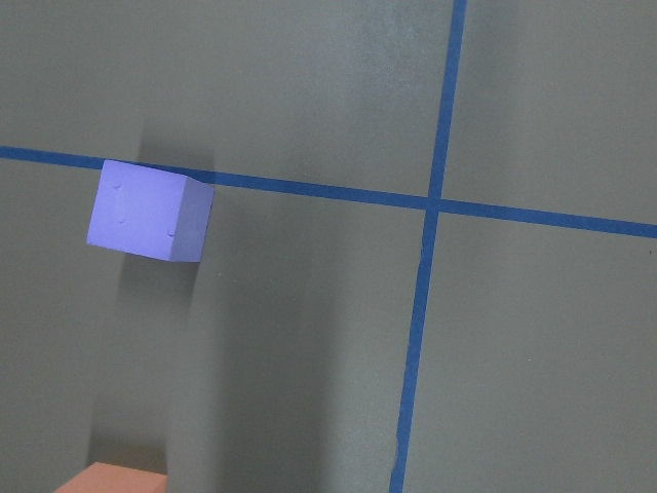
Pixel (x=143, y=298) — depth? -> About 38.1 cm
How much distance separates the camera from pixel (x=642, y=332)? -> About 35.0 cm
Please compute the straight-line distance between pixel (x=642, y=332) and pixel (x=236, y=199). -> About 32.4 cm
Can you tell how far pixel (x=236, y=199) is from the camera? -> About 38.0 cm
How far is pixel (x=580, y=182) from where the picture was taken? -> About 35.9 cm
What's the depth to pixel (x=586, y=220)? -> About 35.7 cm
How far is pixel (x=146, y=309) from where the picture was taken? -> About 38.1 cm
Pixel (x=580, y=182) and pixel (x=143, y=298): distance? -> About 35.3 cm
